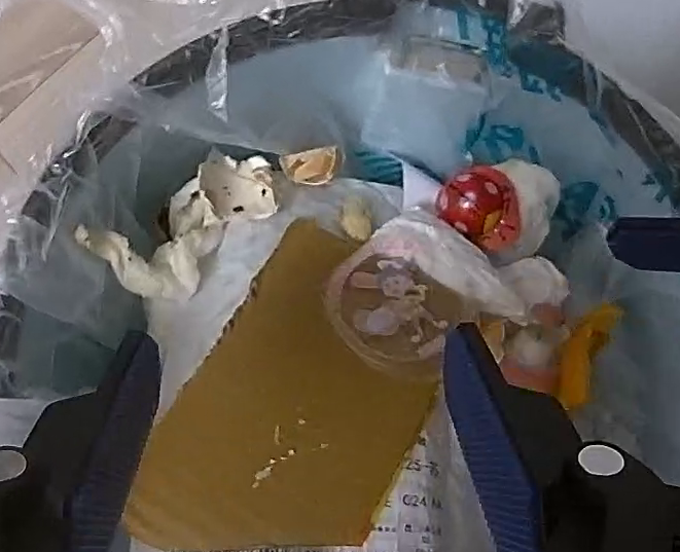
1. Can you see a red spotted toy? Answer yes or no.
Yes
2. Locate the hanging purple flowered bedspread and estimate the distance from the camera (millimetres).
Not in this picture
3. Which would the camera see as farther away: the spot at pixel [361, 39] or the spot at pixel [59, 502]?
The spot at pixel [361, 39]
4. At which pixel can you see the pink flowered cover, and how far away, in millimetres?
No pink flowered cover in this image
5. What depth would a depth sensor at the camera report for the spot at pixel [287, 41]?
190 millimeters
